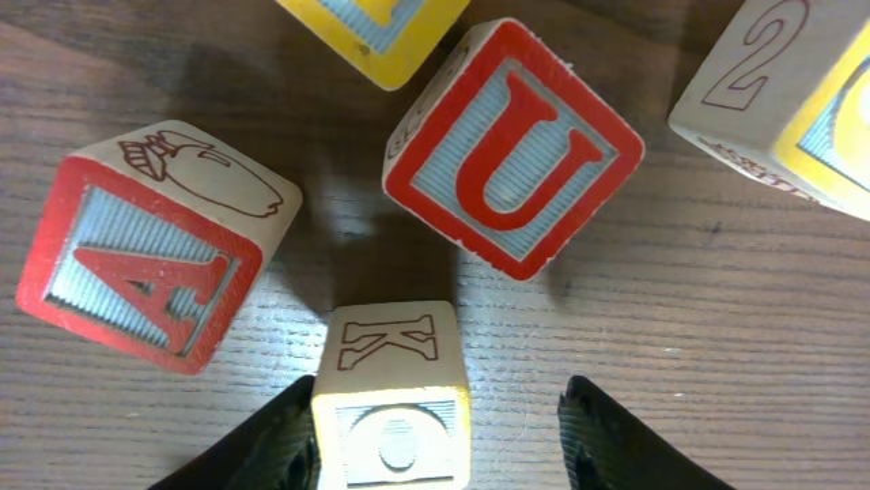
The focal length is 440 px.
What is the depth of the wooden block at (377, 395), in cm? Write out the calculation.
Real span: about 2.9 cm
Endpoints: (314, 395), (469, 395)
Span in pixels = 469 - 314 = 155 px
Distance = focal length * real span / span in pixels = 440 * 2.9 / 155 = 8.2 cm
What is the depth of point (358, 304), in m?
0.108
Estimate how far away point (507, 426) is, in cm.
12.9
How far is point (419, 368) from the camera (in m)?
0.086
